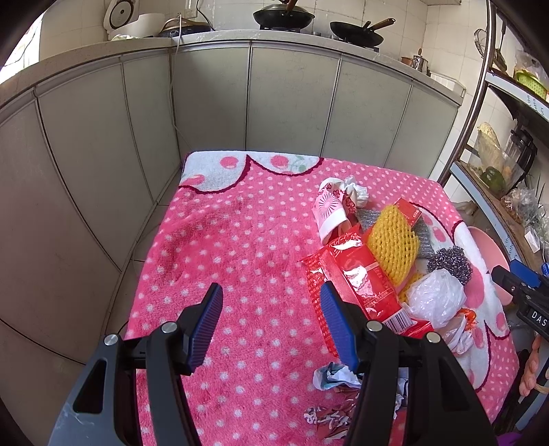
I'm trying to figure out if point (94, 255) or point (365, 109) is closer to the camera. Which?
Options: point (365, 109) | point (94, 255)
point (94, 255)
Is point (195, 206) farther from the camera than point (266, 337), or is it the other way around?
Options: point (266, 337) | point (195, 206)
point (195, 206)
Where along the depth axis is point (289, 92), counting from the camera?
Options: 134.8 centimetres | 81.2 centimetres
81.2 centimetres
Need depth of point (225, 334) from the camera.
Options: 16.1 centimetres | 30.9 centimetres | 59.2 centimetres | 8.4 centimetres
16.1 centimetres
